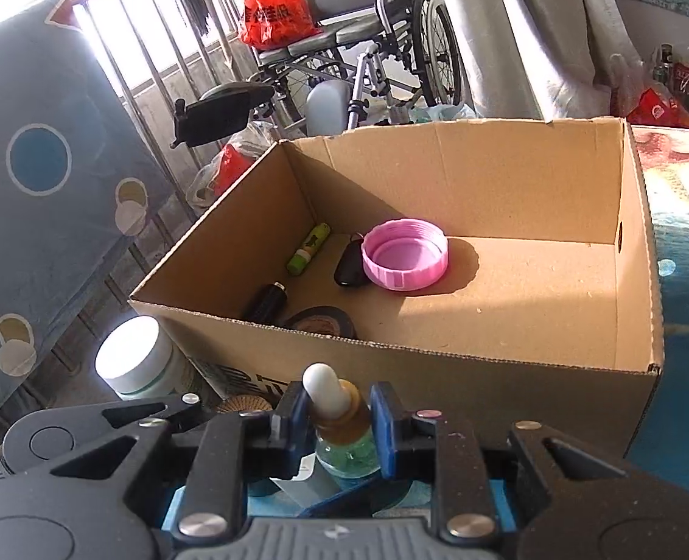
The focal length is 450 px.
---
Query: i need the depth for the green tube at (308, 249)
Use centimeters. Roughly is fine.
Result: 45
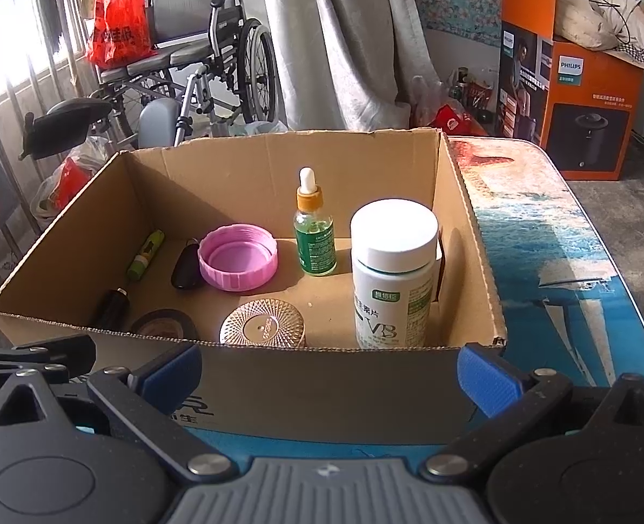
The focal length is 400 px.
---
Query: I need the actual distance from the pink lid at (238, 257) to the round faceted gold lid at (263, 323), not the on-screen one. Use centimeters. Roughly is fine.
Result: 13
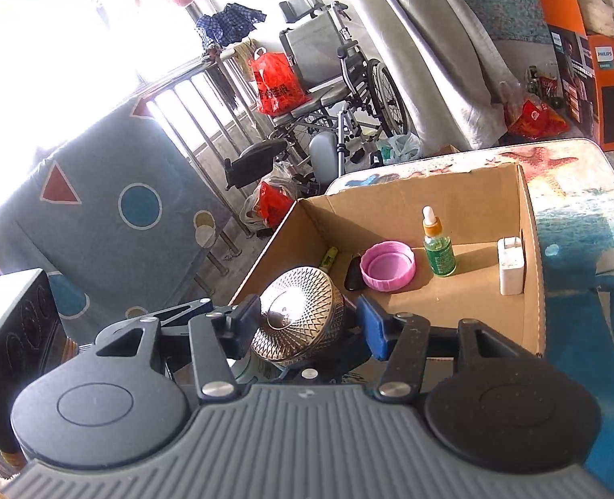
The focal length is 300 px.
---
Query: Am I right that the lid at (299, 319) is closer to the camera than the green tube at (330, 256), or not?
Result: yes
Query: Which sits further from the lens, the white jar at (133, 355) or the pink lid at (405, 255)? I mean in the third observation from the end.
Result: pink lid
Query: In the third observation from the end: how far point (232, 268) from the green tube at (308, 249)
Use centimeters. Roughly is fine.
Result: 9
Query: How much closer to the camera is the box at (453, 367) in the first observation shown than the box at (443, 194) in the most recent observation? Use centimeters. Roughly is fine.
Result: 15
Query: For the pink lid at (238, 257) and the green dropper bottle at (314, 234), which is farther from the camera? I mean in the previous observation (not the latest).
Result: pink lid
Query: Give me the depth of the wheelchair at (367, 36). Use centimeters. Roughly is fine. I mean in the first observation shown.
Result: 123
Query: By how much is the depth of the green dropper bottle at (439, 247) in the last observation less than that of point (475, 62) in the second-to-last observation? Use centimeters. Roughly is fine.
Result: 140
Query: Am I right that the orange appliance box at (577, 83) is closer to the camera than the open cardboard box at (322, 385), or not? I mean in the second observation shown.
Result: no
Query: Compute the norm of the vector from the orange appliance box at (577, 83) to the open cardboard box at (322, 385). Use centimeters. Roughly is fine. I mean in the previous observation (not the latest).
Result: 140
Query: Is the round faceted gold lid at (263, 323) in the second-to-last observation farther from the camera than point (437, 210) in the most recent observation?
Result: no
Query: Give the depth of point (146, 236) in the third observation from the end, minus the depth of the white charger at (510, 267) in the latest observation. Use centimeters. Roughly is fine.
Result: 125
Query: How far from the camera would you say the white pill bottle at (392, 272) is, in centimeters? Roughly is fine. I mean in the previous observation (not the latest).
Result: 23
